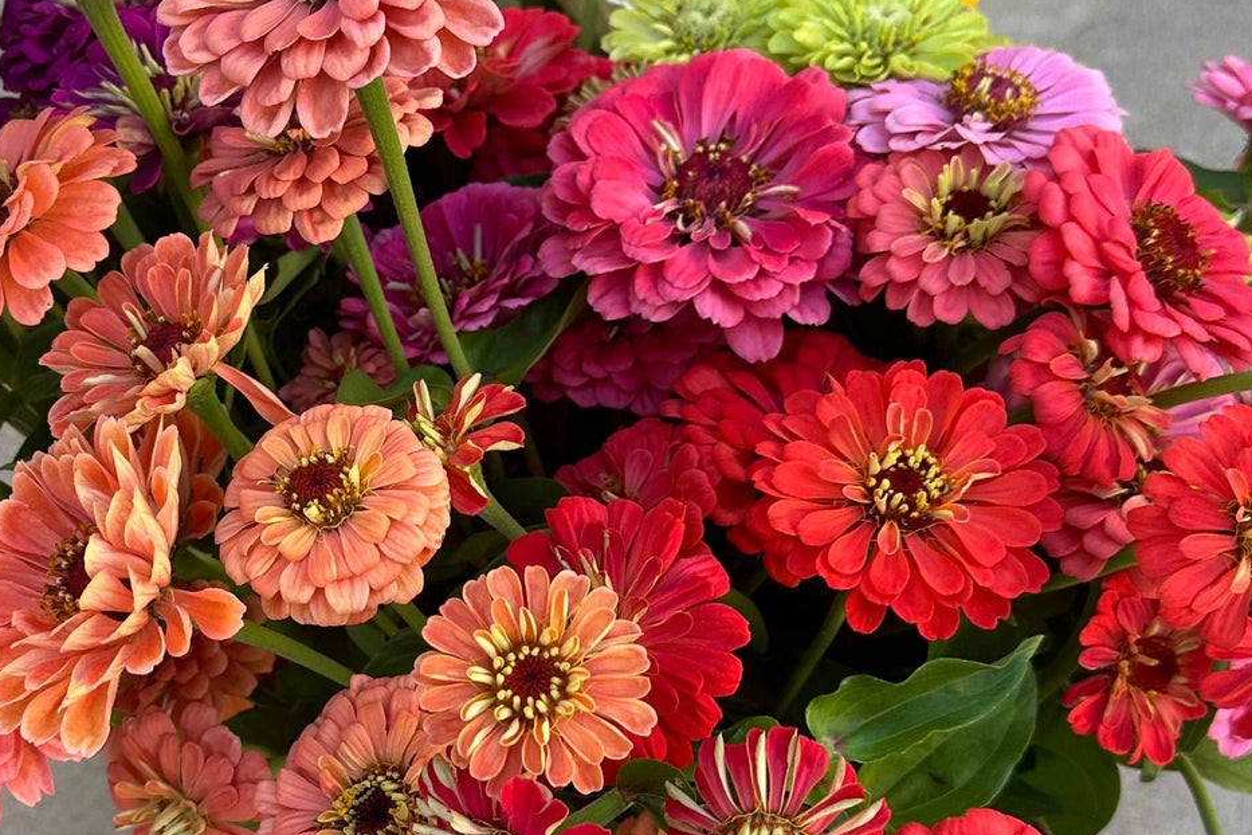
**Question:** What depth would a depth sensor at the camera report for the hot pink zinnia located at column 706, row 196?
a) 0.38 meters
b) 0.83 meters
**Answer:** b) 0.83 meters

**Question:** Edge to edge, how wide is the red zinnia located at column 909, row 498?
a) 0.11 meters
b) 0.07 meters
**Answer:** a) 0.11 meters

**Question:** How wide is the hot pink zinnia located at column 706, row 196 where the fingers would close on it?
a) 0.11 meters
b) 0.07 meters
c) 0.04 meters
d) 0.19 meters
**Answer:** a) 0.11 meters

